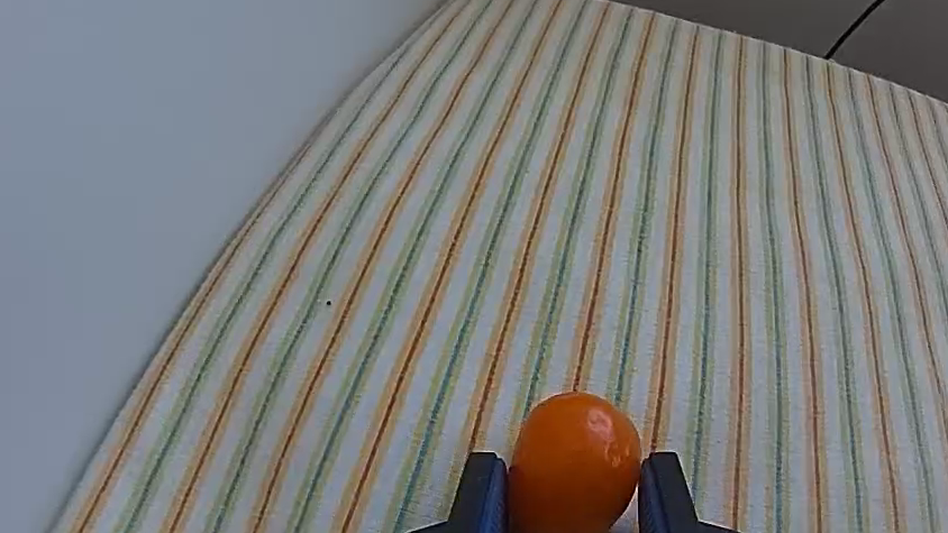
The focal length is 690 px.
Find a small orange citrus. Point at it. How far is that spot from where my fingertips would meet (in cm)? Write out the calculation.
Where the fingertips would meet: pixel (572, 477), depth: about 13.1 cm
Small orange citrus: pixel (576, 453), depth: about 10.9 cm
Forward = object depth - fingertip depth = 10.9 - 13.1 = -2.2 cm
Right of the fingertips: about 0.1 cm
Down from the fingertips: about -1.0 cm
Total distance = sqrt(forward^2 + right^2 + down^2) = sqrt((-2.2)^2 + 0.1^2 + (-1.0)^2) = 2.4 cm
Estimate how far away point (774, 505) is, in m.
0.131
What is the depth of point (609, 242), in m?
0.172
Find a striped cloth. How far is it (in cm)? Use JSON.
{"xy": [913, 352], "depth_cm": 16.3}
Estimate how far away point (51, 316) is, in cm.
9.7
